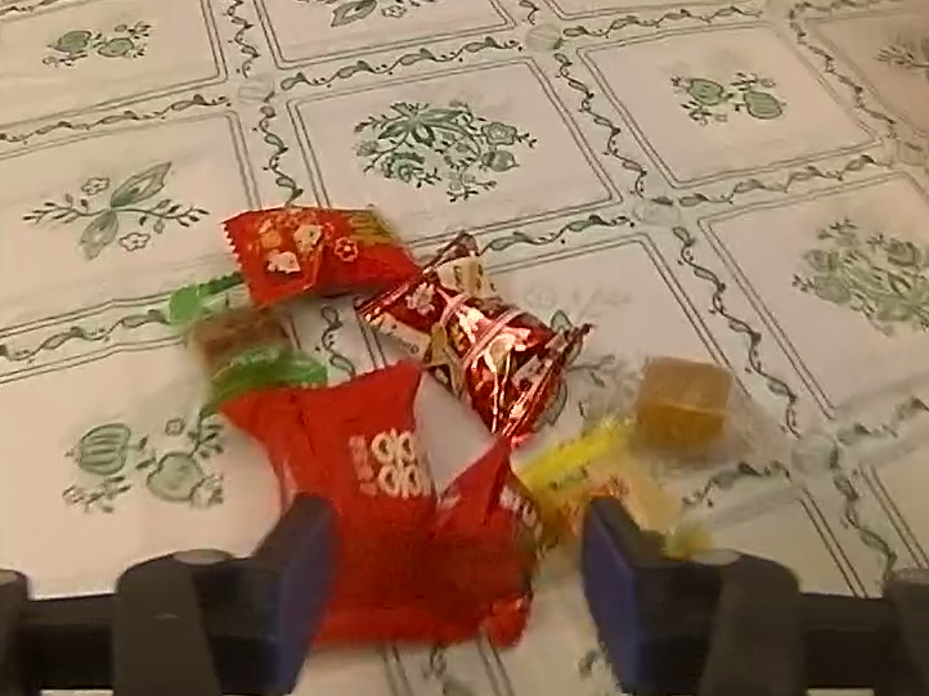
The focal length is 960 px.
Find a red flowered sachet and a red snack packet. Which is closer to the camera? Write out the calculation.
Red flowered sachet: pixel (314, 255), depth ≈ 23.6 cm
Red snack packet: pixel (411, 512), depth ≈ 18.3 cm
Compare the depths: 18.3 < 23.6
Closer: red snack packet
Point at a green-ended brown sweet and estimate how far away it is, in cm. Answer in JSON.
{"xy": [243, 338], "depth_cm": 22.2}
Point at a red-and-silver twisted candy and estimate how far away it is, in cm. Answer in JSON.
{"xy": [488, 338], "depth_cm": 22.4}
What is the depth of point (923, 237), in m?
0.274
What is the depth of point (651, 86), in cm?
31.9
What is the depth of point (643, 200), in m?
0.281
